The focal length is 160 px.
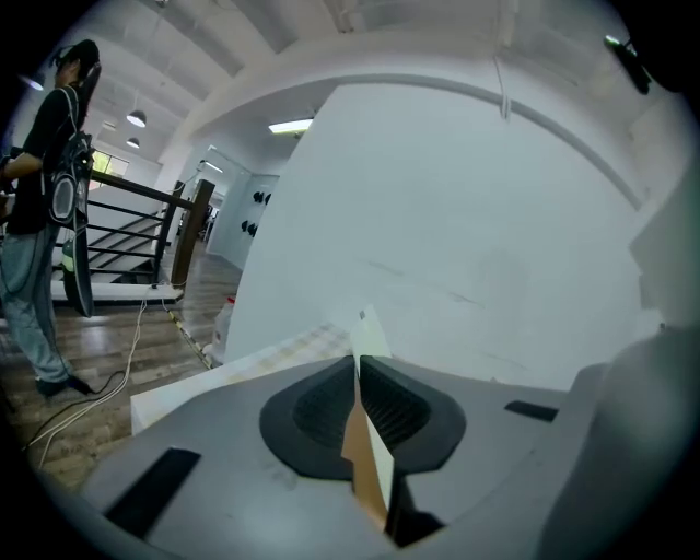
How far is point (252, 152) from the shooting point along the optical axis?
3059 millimetres

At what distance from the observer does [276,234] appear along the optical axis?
2.510 ft

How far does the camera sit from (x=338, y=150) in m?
0.695

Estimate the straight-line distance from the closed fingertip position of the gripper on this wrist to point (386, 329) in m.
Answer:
0.512

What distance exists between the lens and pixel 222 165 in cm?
291.5

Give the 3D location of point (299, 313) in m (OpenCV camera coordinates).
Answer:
(-0.235, 0.156, 0.699)

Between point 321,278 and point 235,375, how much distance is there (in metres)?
0.483

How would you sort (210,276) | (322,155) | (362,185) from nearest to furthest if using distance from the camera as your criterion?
(362,185), (322,155), (210,276)

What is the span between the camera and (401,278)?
1.919ft

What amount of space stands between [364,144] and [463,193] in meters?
0.494

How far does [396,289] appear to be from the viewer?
1.930ft

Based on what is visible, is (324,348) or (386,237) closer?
(324,348)

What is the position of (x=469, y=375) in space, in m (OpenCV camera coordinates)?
(0.435, 0.364, 0.486)

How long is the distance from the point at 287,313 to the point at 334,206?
1.720 feet

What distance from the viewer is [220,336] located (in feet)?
3.143

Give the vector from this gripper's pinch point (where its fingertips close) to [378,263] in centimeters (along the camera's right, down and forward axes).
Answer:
(9.1, -11.0, 50.2)

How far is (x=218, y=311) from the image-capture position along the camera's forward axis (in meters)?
1.657

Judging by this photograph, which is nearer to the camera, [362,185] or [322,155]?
[362,185]

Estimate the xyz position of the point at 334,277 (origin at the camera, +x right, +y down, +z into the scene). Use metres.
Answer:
(-0.074, -0.003, 0.661)

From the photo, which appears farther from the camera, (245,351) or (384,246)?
(245,351)

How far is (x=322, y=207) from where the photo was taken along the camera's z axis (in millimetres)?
697

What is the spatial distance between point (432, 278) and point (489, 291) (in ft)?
0.717

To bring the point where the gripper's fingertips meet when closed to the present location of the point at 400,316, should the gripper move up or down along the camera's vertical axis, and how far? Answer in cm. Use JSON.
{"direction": "down", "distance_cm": 8.7}

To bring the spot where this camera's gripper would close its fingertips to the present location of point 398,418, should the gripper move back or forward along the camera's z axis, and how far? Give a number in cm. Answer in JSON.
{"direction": "back", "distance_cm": 4.5}

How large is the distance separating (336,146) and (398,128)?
1.041ft

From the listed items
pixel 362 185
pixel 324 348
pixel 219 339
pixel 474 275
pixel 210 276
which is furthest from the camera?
pixel 210 276

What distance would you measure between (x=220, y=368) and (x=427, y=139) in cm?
102.8
